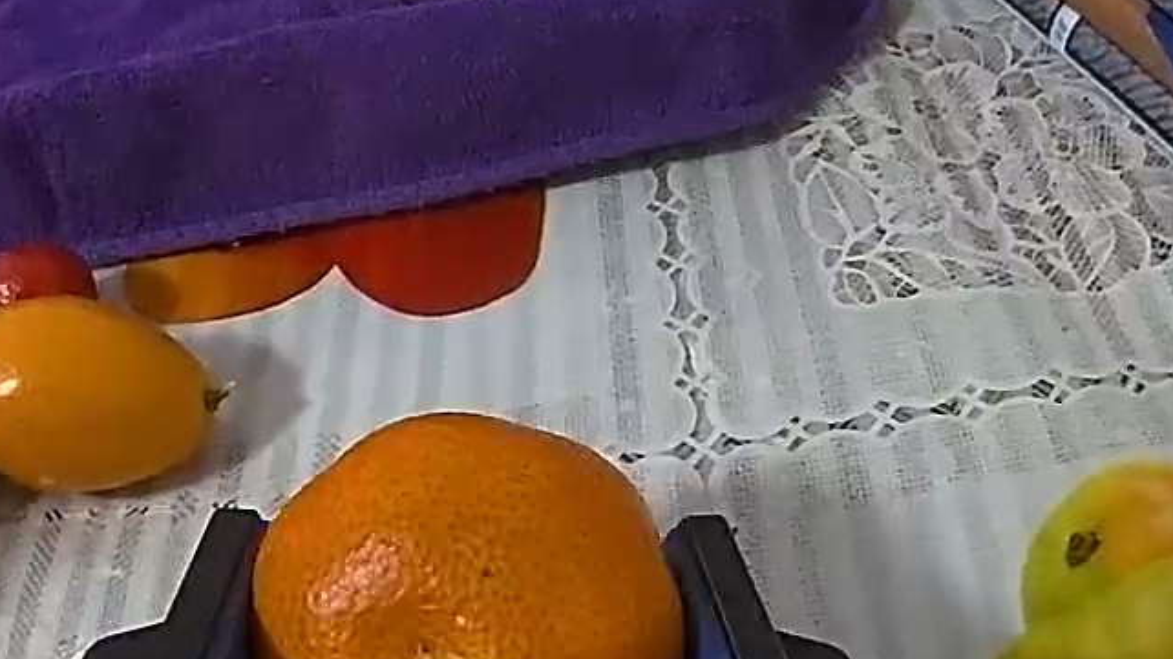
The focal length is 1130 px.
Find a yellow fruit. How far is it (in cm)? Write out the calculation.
Pixel: (66, 395)
Opposite edges: (84, 298), (84, 490)
Size in the image = 490 - 298 = 192 px
Actual size: about 3.0 cm
Distance = focal length * actual size / size in the image = 1130 * 3.0 / 192 = 17.7 cm
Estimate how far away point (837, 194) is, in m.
0.19
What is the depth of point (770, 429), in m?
0.16
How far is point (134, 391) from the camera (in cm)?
16.6
